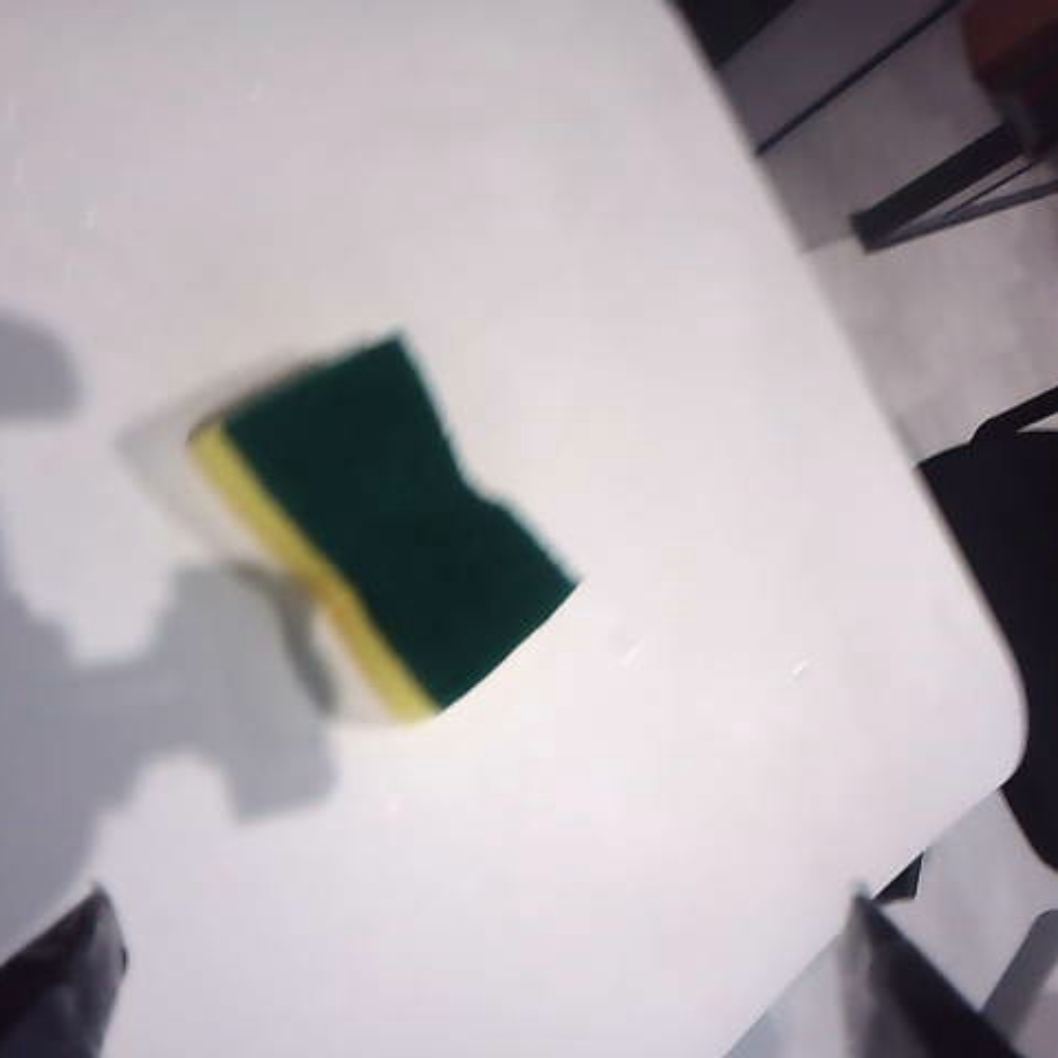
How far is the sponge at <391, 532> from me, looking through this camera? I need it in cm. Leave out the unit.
29.5
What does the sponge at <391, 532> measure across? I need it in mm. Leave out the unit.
60
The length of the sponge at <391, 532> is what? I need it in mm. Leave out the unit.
103
